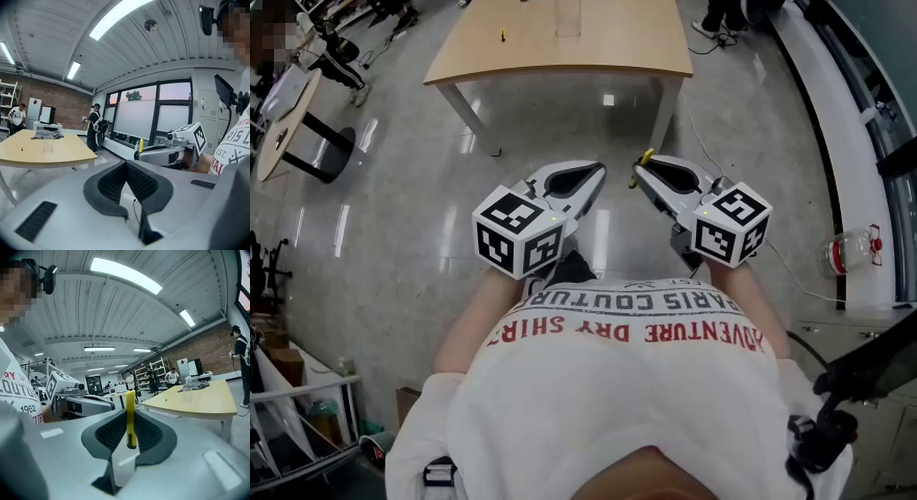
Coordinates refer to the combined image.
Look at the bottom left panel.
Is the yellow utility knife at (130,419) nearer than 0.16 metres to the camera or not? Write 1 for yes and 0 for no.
1
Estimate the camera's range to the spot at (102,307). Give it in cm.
Its depth is about 144.3 centimetres.
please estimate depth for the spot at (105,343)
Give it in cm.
The camera is 318.2 centimetres from the spot at (105,343).
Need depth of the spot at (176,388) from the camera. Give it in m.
1.163 metres from the camera.
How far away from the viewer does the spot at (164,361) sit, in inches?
174.3 inches, roughly.
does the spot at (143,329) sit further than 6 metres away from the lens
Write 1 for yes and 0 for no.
0
